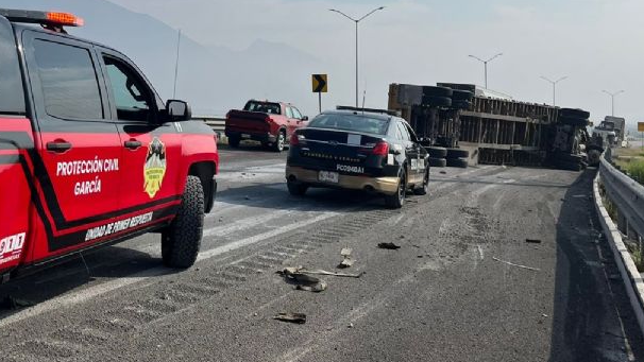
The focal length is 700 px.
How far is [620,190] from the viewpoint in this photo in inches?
378

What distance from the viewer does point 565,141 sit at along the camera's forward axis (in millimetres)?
28287

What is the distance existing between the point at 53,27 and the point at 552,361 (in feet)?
13.1

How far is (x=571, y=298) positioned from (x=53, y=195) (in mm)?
4512

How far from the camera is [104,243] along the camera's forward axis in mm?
5051

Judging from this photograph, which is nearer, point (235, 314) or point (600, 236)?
point (235, 314)

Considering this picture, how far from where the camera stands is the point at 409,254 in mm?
7982

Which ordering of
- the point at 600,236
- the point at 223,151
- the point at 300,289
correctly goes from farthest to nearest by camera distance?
the point at 223,151, the point at 600,236, the point at 300,289

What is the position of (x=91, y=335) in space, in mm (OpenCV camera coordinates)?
(-1468, 991, 4389)

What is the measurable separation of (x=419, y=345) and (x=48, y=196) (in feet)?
8.51

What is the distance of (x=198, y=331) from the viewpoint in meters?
4.65

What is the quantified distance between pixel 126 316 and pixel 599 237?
7494 mm

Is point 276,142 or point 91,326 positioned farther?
point 276,142

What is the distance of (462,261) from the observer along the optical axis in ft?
25.5

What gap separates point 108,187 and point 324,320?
1842 millimetres

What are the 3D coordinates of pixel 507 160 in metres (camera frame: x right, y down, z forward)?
(7.15, -0.79, 27.83)

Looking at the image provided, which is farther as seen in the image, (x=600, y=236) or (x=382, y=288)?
(x=600, y=236)

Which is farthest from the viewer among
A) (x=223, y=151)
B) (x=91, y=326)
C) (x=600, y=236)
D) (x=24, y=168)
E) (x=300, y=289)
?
(x=223, y=151)

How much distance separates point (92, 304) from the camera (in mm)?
5063

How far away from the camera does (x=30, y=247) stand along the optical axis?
4.06 metres

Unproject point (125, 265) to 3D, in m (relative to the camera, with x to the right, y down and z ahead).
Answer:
(-1.80, 0.78, 6.34)

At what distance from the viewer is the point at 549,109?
2877 centimetres

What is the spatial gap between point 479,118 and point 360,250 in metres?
18.1
